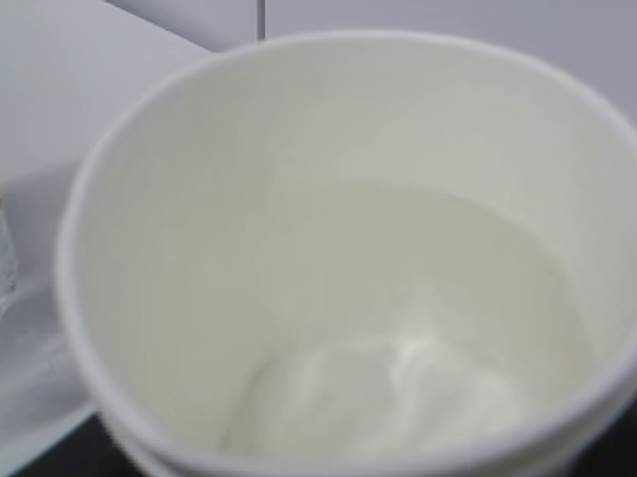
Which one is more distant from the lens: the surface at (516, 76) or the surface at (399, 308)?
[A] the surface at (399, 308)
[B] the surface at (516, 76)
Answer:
[A] the surface at (399, 308)
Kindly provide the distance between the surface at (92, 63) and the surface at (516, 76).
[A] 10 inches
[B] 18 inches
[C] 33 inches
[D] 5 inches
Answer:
[B] 18 inches
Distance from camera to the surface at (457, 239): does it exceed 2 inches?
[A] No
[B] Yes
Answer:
[B] Yes
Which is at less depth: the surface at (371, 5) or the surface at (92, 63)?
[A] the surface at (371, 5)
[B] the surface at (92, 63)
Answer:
[A] the surface at (371, 5)
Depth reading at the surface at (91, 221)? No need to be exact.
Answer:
3 inches
